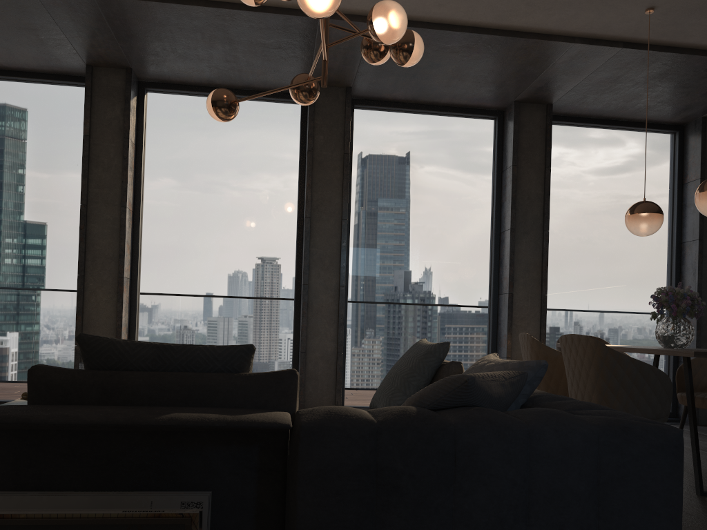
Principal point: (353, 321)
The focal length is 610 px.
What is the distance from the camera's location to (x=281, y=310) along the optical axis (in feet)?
18.7

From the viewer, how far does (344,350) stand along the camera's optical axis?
5730 millimetres

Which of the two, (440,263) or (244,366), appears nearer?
(244,366)

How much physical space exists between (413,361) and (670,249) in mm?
4422

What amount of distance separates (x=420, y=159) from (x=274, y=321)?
209 centimetres

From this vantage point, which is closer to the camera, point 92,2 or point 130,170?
point 92,2

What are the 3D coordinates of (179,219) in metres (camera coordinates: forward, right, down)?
(5.59, -1.59, -0.93)

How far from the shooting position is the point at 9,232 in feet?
17.7

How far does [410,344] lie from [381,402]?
2.84m

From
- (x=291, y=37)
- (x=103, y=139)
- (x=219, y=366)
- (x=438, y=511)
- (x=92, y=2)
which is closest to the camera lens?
(x=438, y=511)

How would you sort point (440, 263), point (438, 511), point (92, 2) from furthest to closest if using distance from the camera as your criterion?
1. point (440, 263)
2. point (92, 2)
3. point (438, 511)

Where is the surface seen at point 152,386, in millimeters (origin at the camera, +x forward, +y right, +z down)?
(1756, -578, 190)

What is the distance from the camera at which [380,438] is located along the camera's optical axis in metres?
1.62

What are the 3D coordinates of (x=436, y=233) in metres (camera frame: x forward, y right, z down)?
(5.90, 0.80, -0.84)

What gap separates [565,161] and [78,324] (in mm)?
4820

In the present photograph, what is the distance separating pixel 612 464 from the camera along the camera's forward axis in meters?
1.69

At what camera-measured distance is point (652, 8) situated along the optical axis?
13.5 feet

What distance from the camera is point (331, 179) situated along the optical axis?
5.50 meters

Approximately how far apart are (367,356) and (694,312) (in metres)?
2.88

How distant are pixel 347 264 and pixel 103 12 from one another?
278 cm

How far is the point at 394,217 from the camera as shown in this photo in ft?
19.2

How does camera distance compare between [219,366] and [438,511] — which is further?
[219,366]

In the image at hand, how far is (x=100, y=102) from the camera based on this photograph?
5251mm
